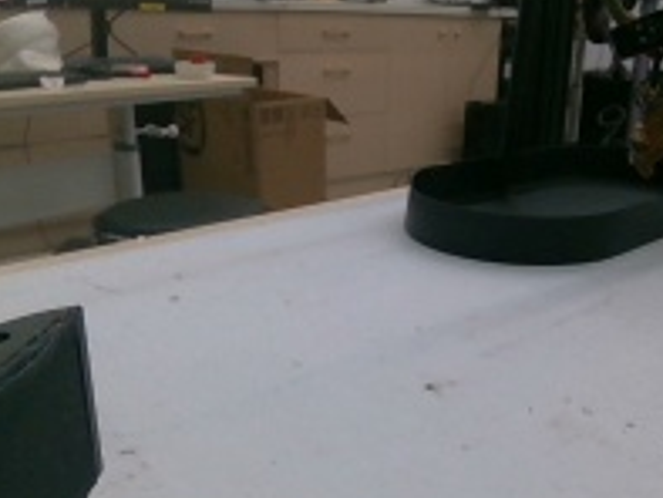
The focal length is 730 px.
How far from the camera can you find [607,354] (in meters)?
0.309

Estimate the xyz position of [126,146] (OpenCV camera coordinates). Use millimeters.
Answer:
(-548, -272, 2022)

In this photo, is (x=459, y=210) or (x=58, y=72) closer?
(x=459, y=210)

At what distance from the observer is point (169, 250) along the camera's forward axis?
45.7cm

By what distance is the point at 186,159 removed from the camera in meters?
2.656

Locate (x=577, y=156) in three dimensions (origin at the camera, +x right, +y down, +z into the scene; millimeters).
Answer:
(221, -82, 649)

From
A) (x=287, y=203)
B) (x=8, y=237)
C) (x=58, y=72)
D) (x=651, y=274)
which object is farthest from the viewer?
(x=287, y=203)

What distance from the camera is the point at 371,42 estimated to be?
3.073m

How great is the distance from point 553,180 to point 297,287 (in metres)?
0.339

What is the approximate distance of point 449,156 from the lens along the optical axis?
3.513m

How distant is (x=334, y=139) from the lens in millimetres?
3051

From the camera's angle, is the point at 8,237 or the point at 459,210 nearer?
the point at 459,210

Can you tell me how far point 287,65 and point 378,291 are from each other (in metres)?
2.557

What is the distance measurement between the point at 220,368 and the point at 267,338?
0.033m

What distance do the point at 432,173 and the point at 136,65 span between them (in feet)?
4.764

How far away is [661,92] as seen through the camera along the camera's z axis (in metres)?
0.513

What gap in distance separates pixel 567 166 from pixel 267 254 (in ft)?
1.079

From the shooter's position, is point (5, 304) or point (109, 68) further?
point (109, 68)

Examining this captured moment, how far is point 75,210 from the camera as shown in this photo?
2.008 metres

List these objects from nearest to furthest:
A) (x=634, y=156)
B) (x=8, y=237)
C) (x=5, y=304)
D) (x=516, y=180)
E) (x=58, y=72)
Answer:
(x=5, y=304)
(x=634, y=156)
(x=516, y=180)
(x=58, y=72)
(x=8, y=237)

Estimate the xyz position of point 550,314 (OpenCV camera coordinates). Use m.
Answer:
(0.108, 0.033, 0.355)

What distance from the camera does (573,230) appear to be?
0.421 m

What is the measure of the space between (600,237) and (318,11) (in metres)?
2.616
